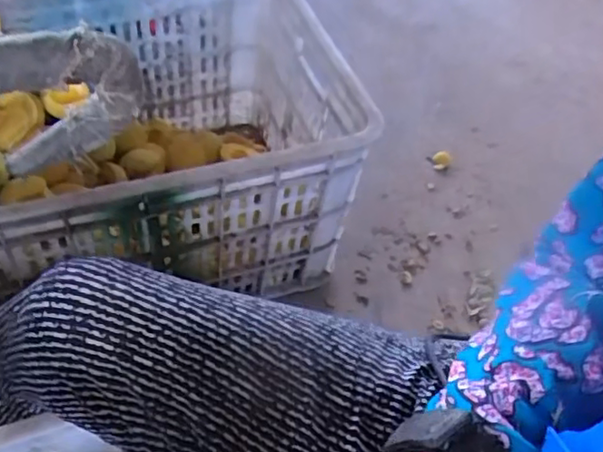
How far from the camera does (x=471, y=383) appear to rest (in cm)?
26.1

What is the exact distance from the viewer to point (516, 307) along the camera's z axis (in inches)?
11.52

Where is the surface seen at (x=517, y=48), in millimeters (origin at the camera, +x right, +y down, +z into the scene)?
(434, -354, 1342)

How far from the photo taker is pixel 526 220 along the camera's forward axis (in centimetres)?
98.6

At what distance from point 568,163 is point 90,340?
0.931 meters

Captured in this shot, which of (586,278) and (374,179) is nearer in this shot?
(586,278)

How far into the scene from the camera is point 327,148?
636mm

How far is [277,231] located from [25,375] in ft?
1.291

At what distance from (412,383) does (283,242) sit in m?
0.405

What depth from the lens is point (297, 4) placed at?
2.691 feet

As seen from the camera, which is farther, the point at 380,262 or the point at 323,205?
the point at 380,262

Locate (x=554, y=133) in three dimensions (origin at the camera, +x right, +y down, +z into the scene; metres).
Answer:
(0.438, -0.156, 1.140)

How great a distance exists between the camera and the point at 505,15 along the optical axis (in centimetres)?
142.8

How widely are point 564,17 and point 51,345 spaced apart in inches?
54.25

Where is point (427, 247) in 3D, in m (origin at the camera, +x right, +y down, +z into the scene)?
(0.186, 0.034, 0.936)

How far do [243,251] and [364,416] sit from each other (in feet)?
1.322

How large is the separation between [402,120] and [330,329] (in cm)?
76.2

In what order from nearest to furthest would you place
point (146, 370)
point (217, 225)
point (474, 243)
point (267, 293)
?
point (146, 370) → point (217, 225) → point (267, 293) → point (474, 243)

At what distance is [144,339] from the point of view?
1.180ft

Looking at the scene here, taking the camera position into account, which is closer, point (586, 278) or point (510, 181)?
point (586, 278)

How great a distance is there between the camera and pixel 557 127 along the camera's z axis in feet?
3.773

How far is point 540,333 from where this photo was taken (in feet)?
0.891

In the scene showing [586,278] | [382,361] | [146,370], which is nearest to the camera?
[586,278]
